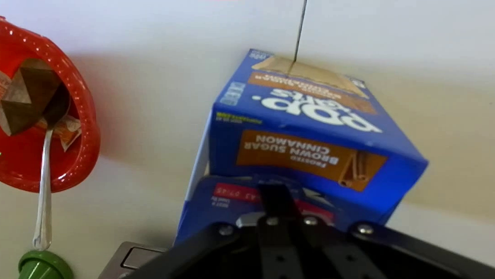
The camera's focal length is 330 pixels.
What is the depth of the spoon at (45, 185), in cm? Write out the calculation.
True span ~ 14.7 cm
Endpoints: (37, 249), (59, 85)
Span in the image = sqrt((59 - 37)**2 + (249 - 85)**2) = 165 px
Depth = focal length * true span / span in the image = 330 * 14.7 / 165 = 29.4 cm
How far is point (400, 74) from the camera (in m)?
0.242
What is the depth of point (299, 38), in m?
0.246
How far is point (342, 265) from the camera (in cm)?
9.4
